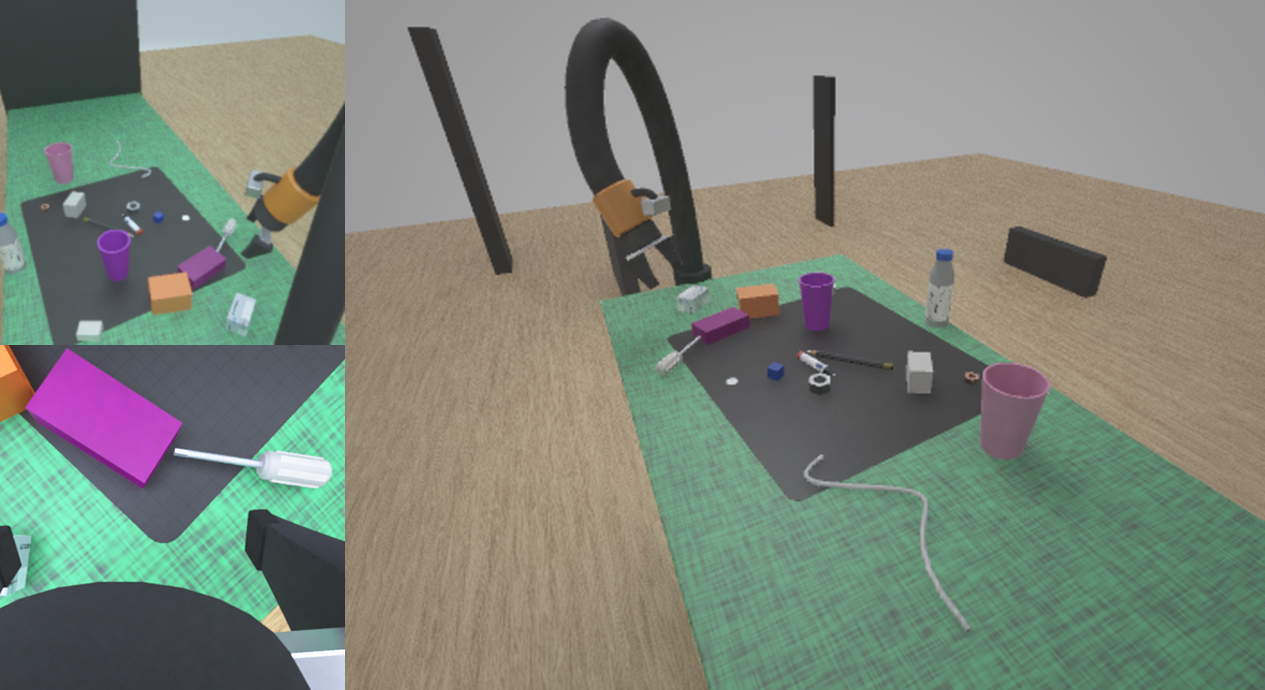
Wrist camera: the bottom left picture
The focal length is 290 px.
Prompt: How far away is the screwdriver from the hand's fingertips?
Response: 5.8 inches.

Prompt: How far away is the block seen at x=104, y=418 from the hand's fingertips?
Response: 4.7 inches.

